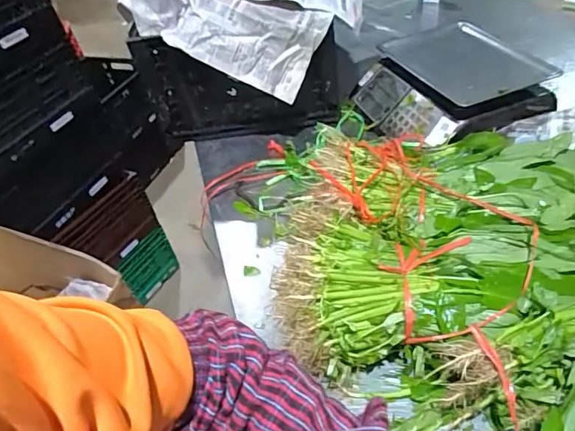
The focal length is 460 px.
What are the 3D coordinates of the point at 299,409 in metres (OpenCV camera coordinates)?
(0.009, 0.151, 0.348)

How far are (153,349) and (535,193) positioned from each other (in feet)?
2.032

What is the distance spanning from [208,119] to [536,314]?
0.802 metres

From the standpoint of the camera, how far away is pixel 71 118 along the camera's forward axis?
1.417m

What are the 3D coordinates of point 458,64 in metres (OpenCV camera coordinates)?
(0.377, -0.331, 1.006)

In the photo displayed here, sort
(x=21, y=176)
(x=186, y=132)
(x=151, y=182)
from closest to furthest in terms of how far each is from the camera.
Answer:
(x=186, y=132) < (x=21, y=176) < (x=151, y=182)

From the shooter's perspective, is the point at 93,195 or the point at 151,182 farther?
the point at 151,182

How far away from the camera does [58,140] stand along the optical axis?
1.381 metres

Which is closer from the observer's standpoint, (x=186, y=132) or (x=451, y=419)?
(x=451, y=419)

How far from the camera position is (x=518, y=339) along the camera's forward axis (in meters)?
0.496

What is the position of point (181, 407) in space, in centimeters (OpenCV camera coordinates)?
(-7.5, 13.8, 33.0)

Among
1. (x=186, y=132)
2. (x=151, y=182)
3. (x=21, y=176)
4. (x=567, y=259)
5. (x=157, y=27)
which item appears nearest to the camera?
(x=567, y=259)

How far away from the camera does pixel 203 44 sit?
908mm

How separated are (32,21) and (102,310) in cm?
124.4

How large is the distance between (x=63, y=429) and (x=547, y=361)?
1.630 ft

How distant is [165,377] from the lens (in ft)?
1.046

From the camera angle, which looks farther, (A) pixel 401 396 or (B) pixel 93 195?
(B) pixel 93 195

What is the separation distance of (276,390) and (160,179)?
7.116ft

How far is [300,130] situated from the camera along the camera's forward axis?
107.5 cm

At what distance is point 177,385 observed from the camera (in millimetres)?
322

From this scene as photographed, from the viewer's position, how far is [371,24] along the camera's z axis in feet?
4.960

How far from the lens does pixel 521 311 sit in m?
0.537

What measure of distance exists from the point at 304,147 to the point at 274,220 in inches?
9.21
